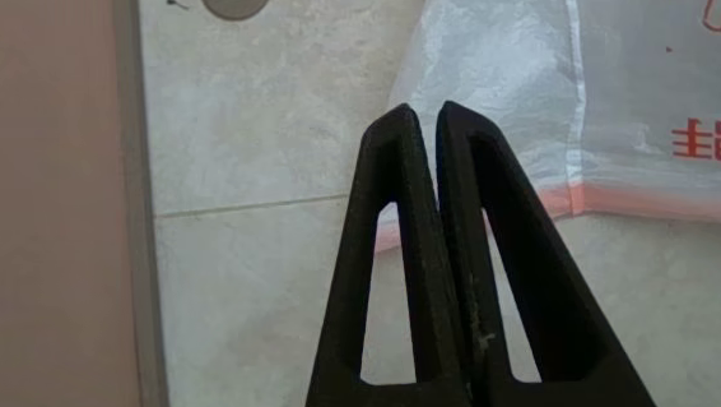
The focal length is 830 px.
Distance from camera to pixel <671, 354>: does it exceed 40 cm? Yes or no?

yes

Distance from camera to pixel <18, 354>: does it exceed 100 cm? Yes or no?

no

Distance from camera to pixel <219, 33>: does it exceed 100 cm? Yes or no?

no

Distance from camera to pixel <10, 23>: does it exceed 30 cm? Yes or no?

yes

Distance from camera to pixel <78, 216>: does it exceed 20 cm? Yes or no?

yes

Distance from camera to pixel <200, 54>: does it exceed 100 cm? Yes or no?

no

